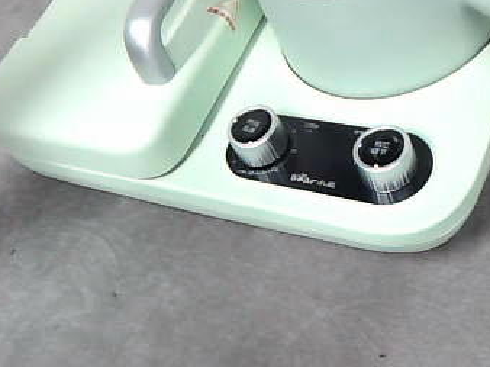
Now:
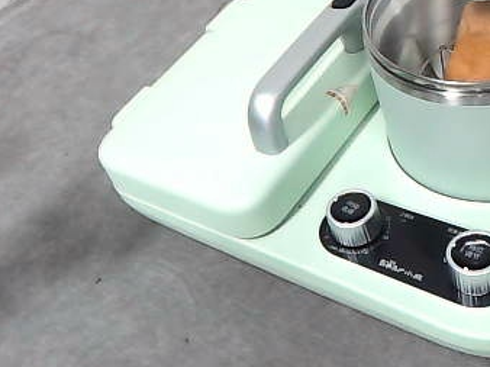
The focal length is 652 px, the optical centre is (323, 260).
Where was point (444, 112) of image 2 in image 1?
[327, 5]
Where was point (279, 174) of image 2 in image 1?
[172, 104]
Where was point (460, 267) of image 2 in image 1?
[369, 166]
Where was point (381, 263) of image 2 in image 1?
[293, 177]
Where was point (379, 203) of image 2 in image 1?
[280, 117]
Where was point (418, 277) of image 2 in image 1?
[331, 185]
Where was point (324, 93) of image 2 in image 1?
[205, 11]
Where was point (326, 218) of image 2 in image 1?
[230, 142]
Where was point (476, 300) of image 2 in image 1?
[391, 197]
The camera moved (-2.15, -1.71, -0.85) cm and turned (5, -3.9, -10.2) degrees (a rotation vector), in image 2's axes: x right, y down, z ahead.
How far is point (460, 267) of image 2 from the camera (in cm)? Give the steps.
Match in image 1: (369, 166)
Lens distortion: small
Without the rotation = (369, 166) rotated by (-5, 3.9, 10.2) degrees = (424, 236)
Disparity in x = 424 - 460 = -36 px
Pixels from centre = 424 - 323 = 101 px
Depth = (focal length * move right - pixels from centre * move ahead) / disparity = (652 * (-2.15) - 101 * (-0.85)) / (-36) = (-1401.8 - (-85.85)) / (-36) = -1315.95 / (-36) = 36.6 cm
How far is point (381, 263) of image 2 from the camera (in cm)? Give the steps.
Match in image 1: (293, 177)
Lens distortion: small
Without the rotation = (293, 177) rotated by (-5, 3.9, 10.2) degrees = (347, 234)
Disparity in x = 347 - 381 = -34 px
Pixels from centre = 347 - 323 = 24 px
Depth = (focal length * move right - pixels from centre * move ahead) / disparity = (652 * (-2.15) - 24 * (-0.85)) / (-34) = (-1401.8 - (-20.4)) / (-34) = -1381.4 / (-34) = 40.6 cm
